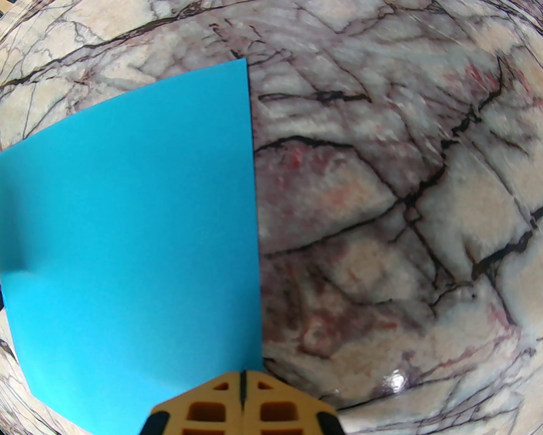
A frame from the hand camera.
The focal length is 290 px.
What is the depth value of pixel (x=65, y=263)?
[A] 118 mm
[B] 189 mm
[A] 118 mm

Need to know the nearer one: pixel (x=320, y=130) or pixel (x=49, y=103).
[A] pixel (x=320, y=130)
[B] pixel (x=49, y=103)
[A] pixel (x=320, y=130)

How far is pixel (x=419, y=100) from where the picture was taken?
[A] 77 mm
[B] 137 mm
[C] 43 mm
[A] 77 mm

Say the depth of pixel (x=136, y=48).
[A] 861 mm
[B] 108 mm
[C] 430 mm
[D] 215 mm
[B] 108 mm

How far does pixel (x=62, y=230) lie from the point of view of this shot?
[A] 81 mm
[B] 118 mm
[B] 118 mm

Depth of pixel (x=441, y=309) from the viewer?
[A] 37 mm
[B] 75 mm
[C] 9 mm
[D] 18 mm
[B] 75 mm

